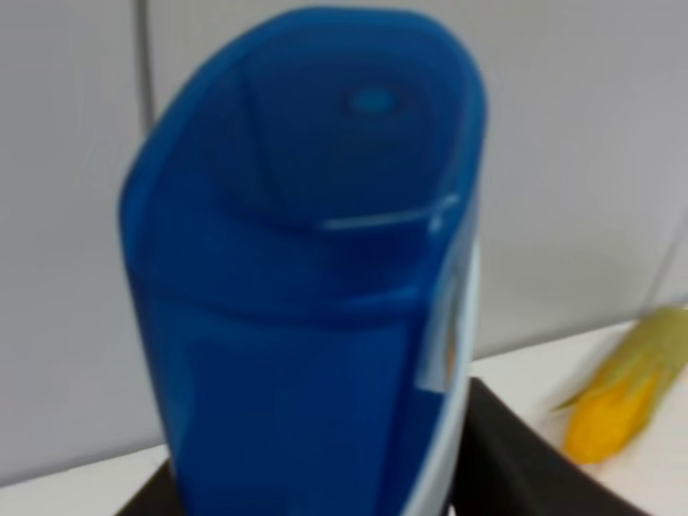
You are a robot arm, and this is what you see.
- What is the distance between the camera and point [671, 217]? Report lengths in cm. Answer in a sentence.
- The camera is 54.3 centimetres from point [671, 217].
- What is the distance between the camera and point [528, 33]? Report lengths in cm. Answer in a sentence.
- The camera is 37.4 centimetres from point [528, 33].
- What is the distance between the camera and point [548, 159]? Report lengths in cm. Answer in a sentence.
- The camera is 43.8 centimetres from point [548, 159].
